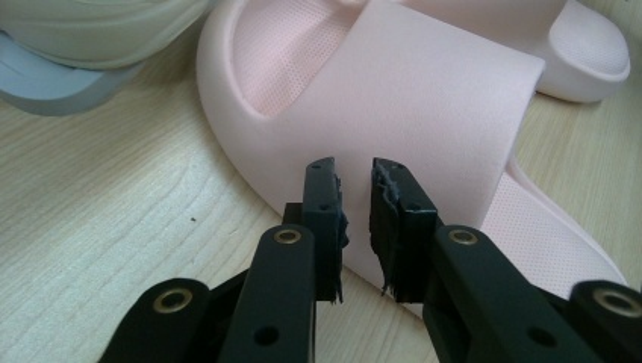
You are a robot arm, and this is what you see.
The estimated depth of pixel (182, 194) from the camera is 0.141 m.
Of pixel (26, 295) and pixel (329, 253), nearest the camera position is pixel (329, 253).
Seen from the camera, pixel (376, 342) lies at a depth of 0.144 m.
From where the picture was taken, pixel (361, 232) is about 0.114 m away.
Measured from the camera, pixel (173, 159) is 0.145 m away.
